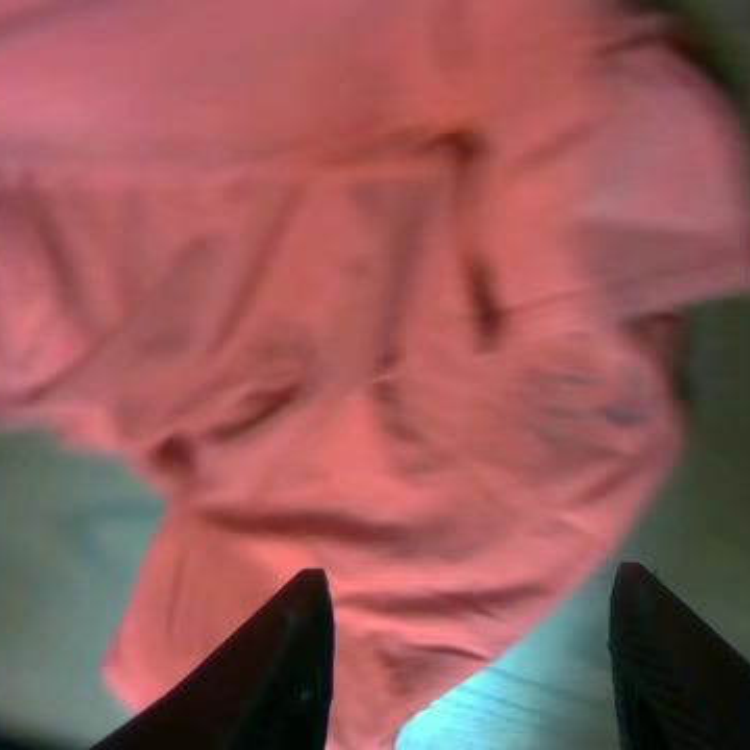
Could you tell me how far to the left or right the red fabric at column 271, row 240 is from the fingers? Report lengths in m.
Left 0.111 meters.

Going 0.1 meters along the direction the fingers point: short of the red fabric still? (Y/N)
Y.

